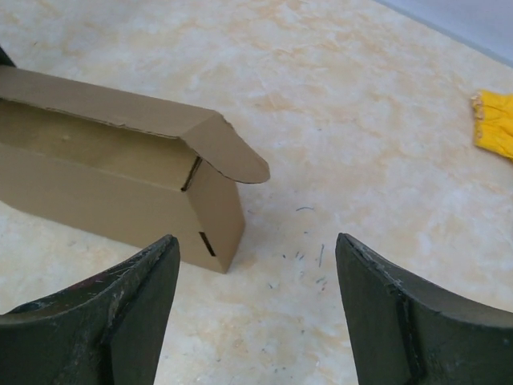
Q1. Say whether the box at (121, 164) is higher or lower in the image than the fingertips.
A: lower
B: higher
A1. B

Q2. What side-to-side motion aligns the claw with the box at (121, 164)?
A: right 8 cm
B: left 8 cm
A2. B

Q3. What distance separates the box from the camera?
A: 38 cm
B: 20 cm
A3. B

